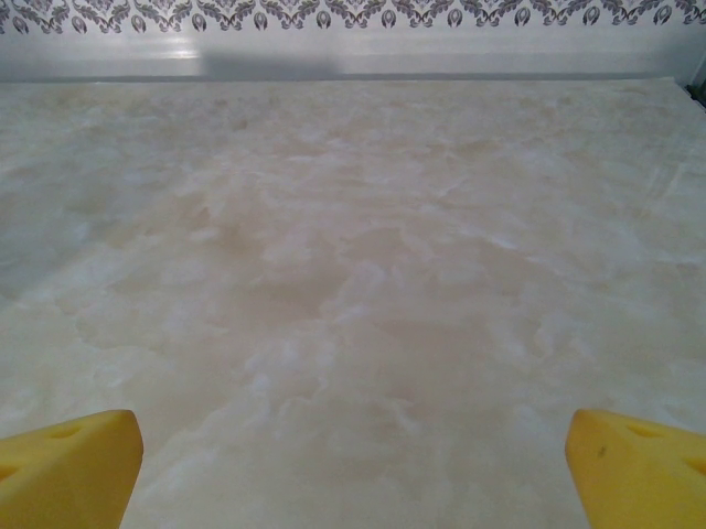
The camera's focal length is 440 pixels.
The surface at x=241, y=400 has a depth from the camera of nineteen centimetres.
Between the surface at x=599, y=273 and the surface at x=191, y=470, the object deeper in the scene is the surface at x=599, y=273.
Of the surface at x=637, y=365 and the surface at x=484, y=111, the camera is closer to the surface at x=637, y=365.
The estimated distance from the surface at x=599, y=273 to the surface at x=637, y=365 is six centimetres.
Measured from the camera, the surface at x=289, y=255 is twenty-five centimetres away.
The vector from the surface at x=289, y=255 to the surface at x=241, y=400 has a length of nine centimetres.
